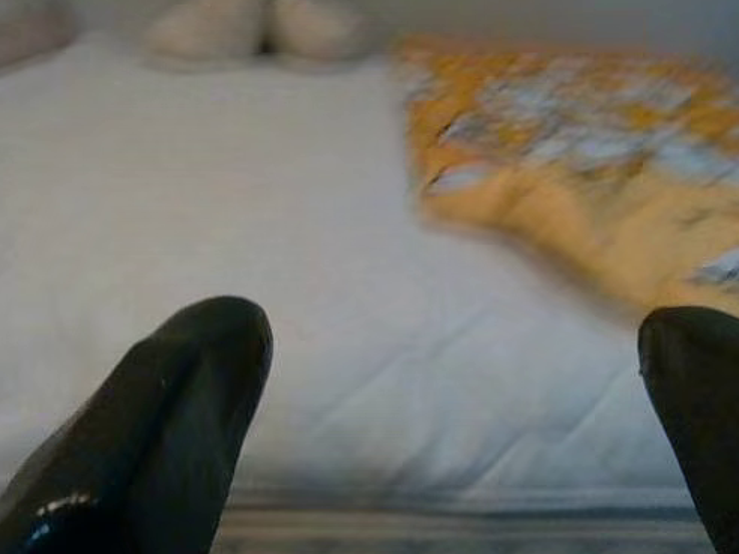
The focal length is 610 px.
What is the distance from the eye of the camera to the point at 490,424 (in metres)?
0.463

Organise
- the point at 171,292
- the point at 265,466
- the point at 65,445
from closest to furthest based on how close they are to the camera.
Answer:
the point at 65,445, the point at 265,466, the point at 171,292

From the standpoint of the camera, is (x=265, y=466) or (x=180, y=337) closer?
(x=180, y=337)

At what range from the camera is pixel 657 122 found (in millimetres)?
1011

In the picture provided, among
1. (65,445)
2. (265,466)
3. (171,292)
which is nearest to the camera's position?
(65,445)

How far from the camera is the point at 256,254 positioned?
61.6cm

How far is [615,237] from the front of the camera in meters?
0.587

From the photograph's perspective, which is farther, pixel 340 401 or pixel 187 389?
pixel 340 401

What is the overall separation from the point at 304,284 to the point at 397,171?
299 mm

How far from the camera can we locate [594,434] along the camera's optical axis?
458 mm

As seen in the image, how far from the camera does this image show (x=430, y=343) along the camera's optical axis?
0.508m

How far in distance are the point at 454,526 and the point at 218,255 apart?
333 mm

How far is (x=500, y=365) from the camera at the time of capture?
490 mm

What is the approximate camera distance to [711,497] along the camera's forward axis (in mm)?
79

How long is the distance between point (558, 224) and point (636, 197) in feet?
0.715

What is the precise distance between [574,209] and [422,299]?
0.587ft

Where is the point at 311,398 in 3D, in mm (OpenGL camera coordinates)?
(-43, -93, -472)

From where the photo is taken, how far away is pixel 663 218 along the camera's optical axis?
649mm

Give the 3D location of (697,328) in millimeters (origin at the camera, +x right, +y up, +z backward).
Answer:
(48, -8, -86)

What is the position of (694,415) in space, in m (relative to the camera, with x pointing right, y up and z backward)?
(0.046, -0.020, -0.084)

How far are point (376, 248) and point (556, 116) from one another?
556 mm

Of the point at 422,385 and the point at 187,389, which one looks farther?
the point at 422,385

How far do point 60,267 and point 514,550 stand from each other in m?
0.468
